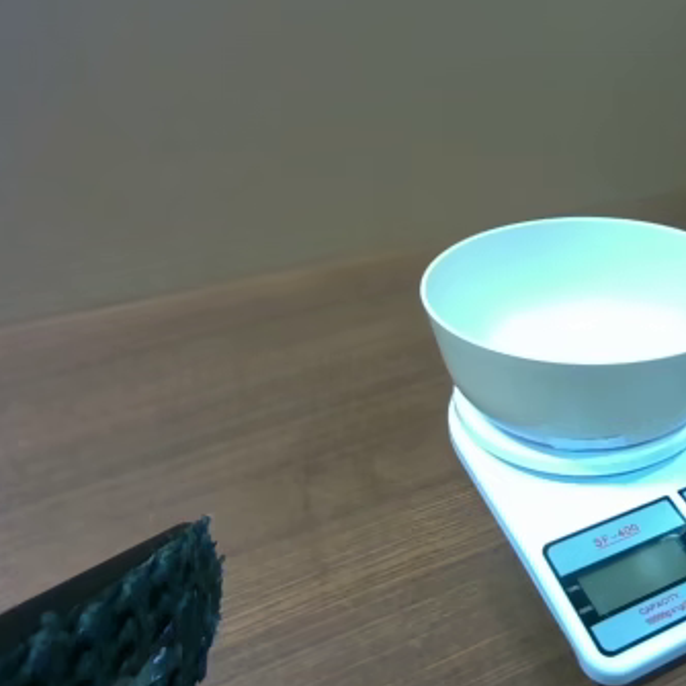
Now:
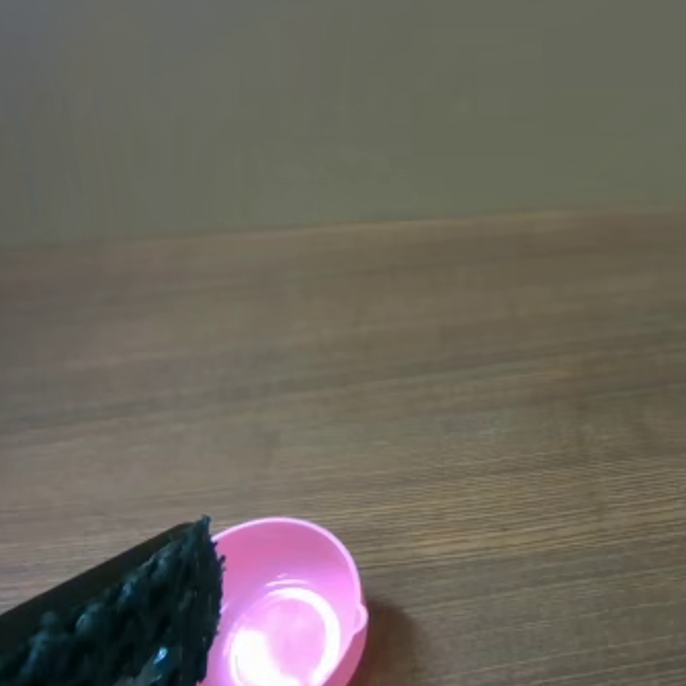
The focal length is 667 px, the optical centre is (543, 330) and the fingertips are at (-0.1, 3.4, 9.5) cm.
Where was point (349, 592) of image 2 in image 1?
out of view
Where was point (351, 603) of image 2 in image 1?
out of view
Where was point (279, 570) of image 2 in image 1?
out of view
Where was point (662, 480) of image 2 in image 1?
[389, 527]
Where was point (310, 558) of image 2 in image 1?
out of view
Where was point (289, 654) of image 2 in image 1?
out of view
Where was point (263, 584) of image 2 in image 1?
out of view
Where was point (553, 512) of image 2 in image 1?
[275, 587]
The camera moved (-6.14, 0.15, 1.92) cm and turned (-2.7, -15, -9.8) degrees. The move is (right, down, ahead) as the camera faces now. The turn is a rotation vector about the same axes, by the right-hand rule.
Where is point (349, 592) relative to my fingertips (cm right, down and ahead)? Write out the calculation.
Match in image 1: out of view, so can't triangulate
Estimated depth: about 23.7 cm
Right of the camera = (x - centre x) * depth / focal length = (349 - 543) * 23.7 / 667 = -6.9 cm
Down from the camera = (y - centre y) * depth / focal length = (592 - 330) * 23.7 / 667 = 9.3 cm
From the fingertips = (right, down, depth) - fingertips = (-6.9, 9.3, 23.7) - (-0.1, 3.4, 9.5) = (-6.8, 5.9, 14.2) cm
Would closing now pinch that exact spot? no
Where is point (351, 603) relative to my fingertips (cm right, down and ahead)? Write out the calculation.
Match in image 1: out of view, so can't triangulate
Estimated depth: about 23.5 cm
Right of the camera = (x - centre x) * depth / focal length = (351 - 543) * 23.5 / 667 = -6.8 cm
Down from the camera = (y - centre y) * depth / focal length = (603 - 330) * 23.5 / 667 = 9.6 cm
From the fingertips = (right, down, depth) - fingertips = (-6.8, 9.6, 23.5) - (-0.1, 3.4, 9.5) = (-6.7, 6.2, 14.0) cm
Would closing now pinch that exact spot? no
